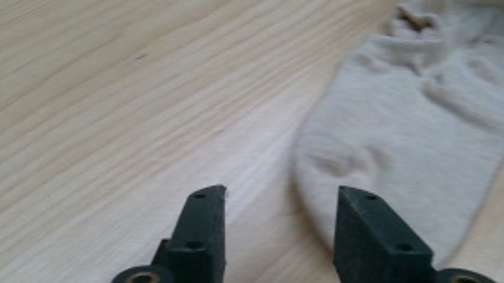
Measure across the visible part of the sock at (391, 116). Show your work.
True size: about 8.3 cm
Edge pixels: (331, 85), (495, 171)
Size in pixels = sqrt((495 - 331)^2 + (171 - 85)^2) = 185 px
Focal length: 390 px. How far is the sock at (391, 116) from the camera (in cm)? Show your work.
Distance from the camera = focal length * true size / size in pixels = 390 * 8.3 / 185 = 17.5 cm
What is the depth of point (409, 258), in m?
0.07
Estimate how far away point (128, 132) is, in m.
0.17
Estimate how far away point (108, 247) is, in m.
0.14
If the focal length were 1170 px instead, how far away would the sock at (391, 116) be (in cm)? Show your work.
Distance from the camera = focal length * true size / size in pixels = 1170 * 8.3 / 185 = 52.5 cm
